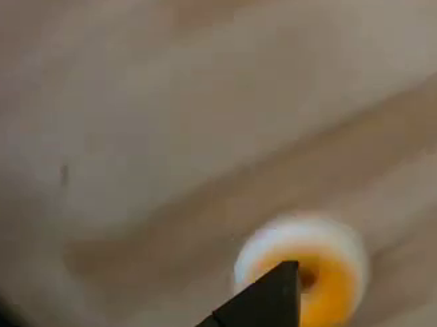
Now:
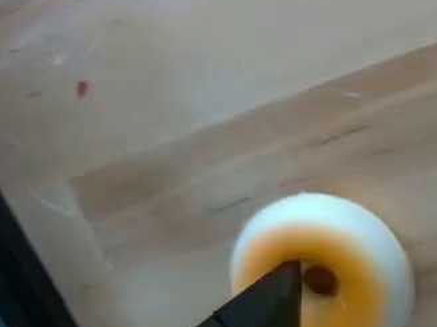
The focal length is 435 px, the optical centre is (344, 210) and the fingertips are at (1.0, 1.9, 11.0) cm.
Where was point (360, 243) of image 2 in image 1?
[338, 249]
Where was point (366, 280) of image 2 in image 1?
[339, 271]
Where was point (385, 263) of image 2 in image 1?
[352, 256]
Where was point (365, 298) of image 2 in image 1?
[338, 284]
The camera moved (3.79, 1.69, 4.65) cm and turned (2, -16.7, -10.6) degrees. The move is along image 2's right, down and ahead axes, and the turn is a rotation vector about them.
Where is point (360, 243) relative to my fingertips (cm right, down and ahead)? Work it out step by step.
Match in image 1: (338, 249)
Lens distortion: small
Corrected for the turn = (338, 249) rotated by (-2, 16.7, 10.6) degrees = (458, 276)
Parallax in x = 458 - 360 = 98 px
Pixels from centre = 458 - 344 = 114 px
Depth = (focal length * move right - pixels from centre * move ahead) / parallax = (435 * 3.79 - 114 * 4.65) / 98 = (1648.65 - 530.1) / 98 = 1118.55 / 98 = 11.4 cm
Right of the camera = (x - centre x) * depth / focal length = (360 - 344) * 11.4 / 435 = 0.4 cm
Down from the camera = (y - centre y) * depth / focal length = (243 - 210) * 11.4 / 435 = 0.9 cm
From the fingertips = (right, down, depth) - fingertips = (0.4, 0.9, 11.4) - (1.0, 1.9, 11.0) = (-0.6, -1.0, 0.4) cm
If I closed now, would that point be between the fingertips? maybe
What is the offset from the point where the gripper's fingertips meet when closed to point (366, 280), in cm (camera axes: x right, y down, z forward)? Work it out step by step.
Match in image 1: (339, 271)
Lens distortion: small
Corrected for the turn = (339, 271) rotated by (-2, 16.7, 10.6) degrees = (455, 299)
Parallax in x = 455 - 366 = 89 px
Pixels from centre = 455 - 344 = 111 px
Depth = (focal length * move right - pixels from centre * move ahead) / parallax = (435 * 3.79 - 111 * 4.65) / 89 = (1648.65 - 516.15) / 89 = 1132.5 / 89 = 12.7 cm
Right of the camera = (x - centre x) * depth / focal length = (366 - 344) * 12.7 / 435 = 0.6 cm
Down from the camera = (y - centre y) * depth / focal length = (280 - 210) * 12.7 / 435 = 2.0 cm
From the fingertips = (right, down, depth) - fingertips = (0.6, 2.0, 12.7) - (1.0, 1.9, 11.0) = (-0.4, 0.1, 1.7) cm
If I closed now, would that point be between the fingertips? no
